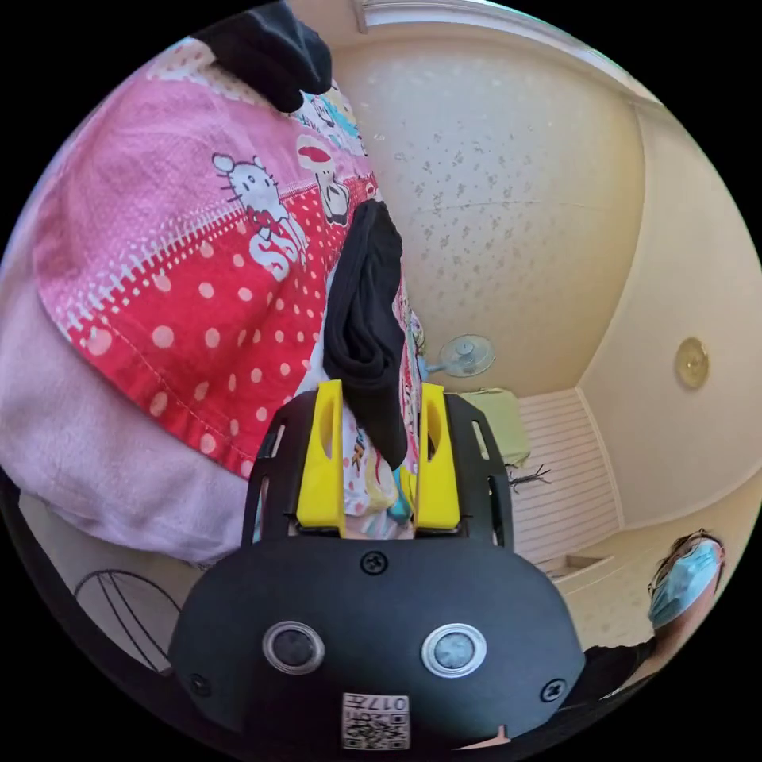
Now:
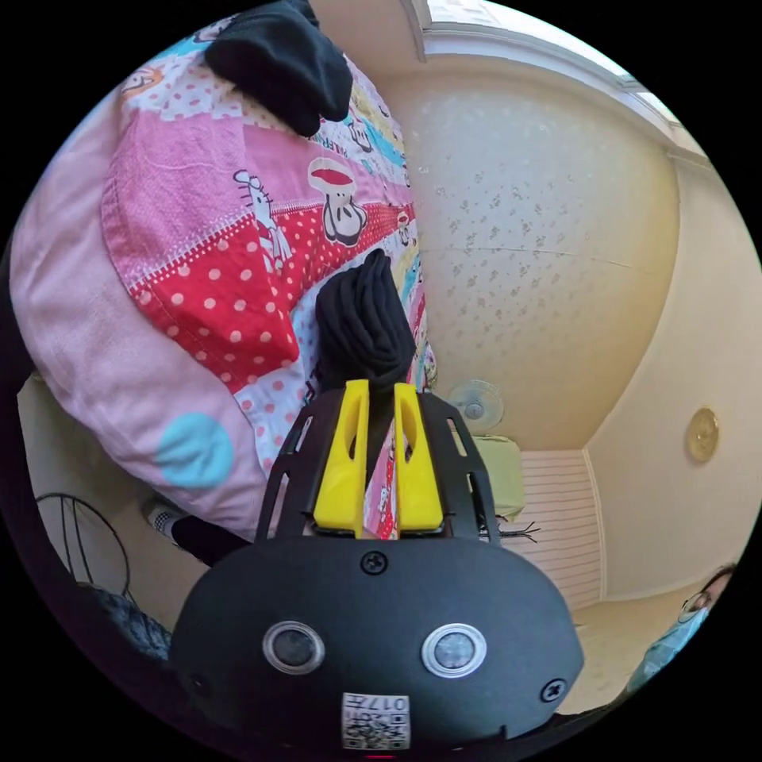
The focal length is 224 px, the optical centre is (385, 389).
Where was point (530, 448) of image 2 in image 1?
[525, 393]
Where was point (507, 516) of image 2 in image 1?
[516, 463]
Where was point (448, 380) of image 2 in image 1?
[435, 342]
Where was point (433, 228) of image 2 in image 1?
[398, 194]
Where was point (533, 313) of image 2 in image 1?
[509, 263]
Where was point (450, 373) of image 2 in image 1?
[437, 335]
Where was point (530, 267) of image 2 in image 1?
[501, 219]
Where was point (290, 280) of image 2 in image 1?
[313, 275]
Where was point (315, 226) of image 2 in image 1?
[319, 209]
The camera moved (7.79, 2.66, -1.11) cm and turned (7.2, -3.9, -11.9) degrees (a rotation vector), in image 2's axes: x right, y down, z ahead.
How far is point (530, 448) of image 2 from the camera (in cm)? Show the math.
Match in image 1: (525, 393)
Lens distortion: too large to triangulate
Depth ≈ 237.3 cm
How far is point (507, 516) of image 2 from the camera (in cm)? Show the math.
Match in image 1: (516, 463)
Lens distortion: too large to triangulate
Depth ≈ 199.4 cm
